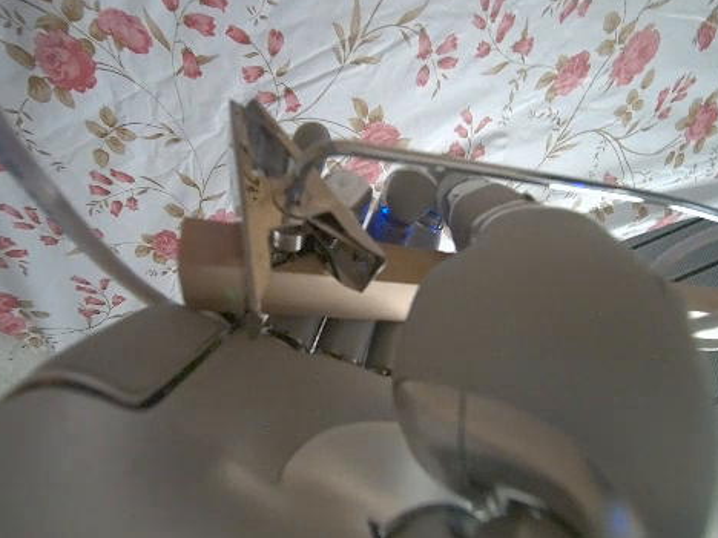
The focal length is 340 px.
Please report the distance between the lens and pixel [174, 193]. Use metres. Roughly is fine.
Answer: 0.44 m.
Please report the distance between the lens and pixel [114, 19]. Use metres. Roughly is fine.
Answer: 0.32 m.
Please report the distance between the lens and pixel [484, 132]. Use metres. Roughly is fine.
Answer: 0.49 m.
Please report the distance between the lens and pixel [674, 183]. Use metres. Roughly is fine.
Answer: 0.65 m.
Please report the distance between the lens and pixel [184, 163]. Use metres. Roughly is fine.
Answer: 0.42 m.
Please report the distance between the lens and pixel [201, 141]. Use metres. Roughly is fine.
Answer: 0.41 m.
